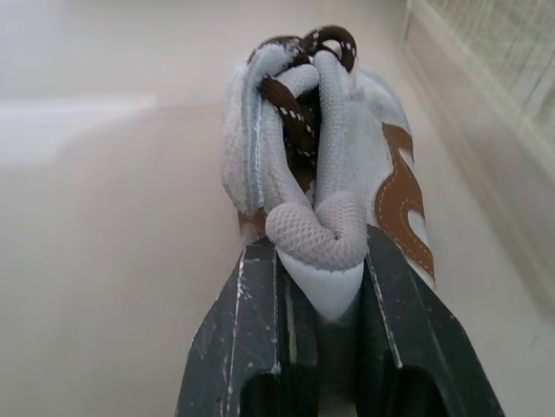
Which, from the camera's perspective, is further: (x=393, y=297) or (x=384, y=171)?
(x=384, y=171)

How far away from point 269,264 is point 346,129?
4.3 centimetres

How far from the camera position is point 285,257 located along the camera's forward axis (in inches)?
2.67

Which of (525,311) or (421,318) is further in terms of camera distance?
(525,311)

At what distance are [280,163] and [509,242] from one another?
141mm

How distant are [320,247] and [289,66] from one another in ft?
0.167

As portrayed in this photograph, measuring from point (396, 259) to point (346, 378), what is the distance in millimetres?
22

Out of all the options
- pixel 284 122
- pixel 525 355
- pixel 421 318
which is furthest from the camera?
pixel 525 355

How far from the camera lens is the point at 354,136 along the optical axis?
10.0 centimetres

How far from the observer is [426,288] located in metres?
0.065

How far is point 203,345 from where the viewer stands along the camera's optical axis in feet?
0.199

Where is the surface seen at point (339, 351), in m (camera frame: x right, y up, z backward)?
(0.010, -0.024, -0.069)

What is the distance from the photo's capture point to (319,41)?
102 millimetres

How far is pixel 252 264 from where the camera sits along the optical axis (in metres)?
0.068

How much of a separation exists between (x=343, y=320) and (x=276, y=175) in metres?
0.032

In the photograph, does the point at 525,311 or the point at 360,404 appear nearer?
the point at 360,404

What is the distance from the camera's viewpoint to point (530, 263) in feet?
0.564

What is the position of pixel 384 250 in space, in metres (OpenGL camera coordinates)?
(0.018, -0.007, -0.071)

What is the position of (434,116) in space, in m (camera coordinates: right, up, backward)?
(0.086, 0.050, -0.227)

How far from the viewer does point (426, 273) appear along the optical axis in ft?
0.341

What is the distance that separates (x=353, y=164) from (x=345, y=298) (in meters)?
0.038

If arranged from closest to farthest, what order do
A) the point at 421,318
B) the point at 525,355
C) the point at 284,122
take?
the point at 421,318
the point at 284,122
the point at 525,355

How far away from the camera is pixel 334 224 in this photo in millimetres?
72
